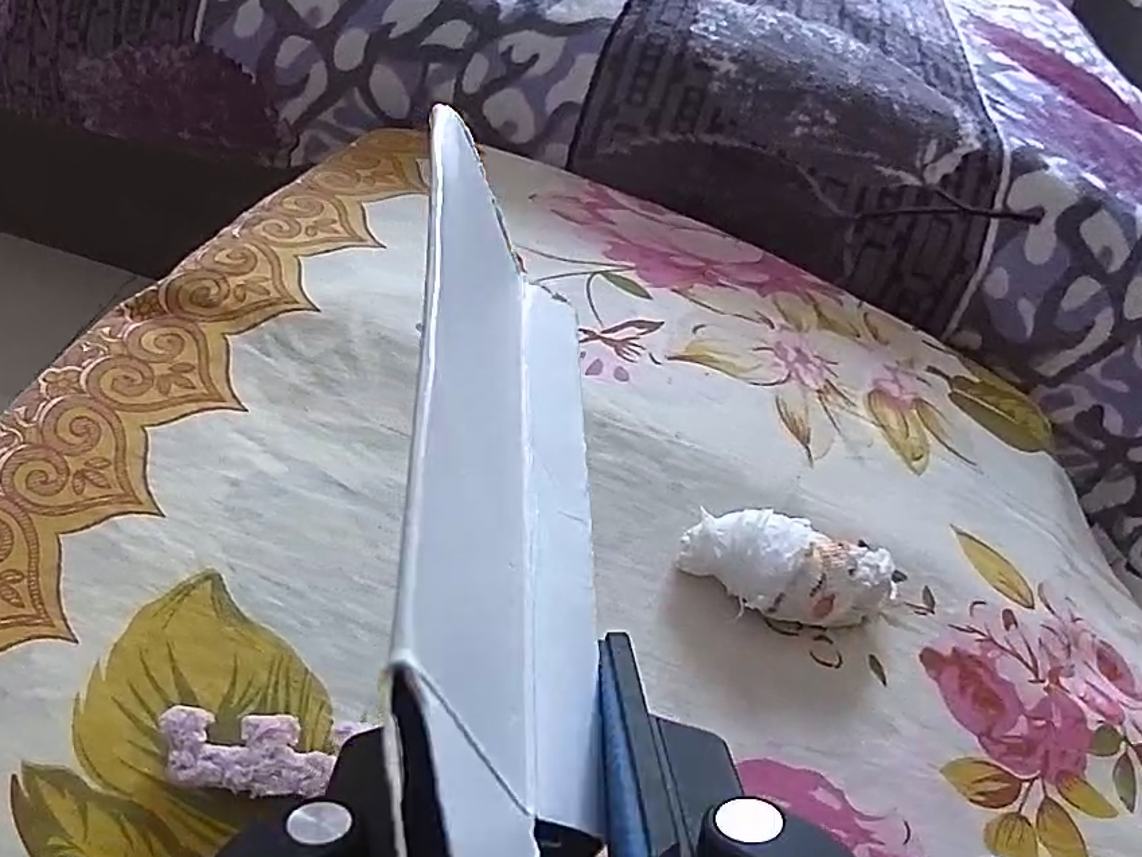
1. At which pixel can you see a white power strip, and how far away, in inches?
I can't see the white power strip here.
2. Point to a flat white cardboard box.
(491, 489)
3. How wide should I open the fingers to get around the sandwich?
I don't see a sandwich.
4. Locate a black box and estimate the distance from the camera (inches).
I can't answer that: there isn't a black box in the photo.
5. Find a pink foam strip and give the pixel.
(242, 751)
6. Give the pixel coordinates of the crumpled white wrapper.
(787, 567)
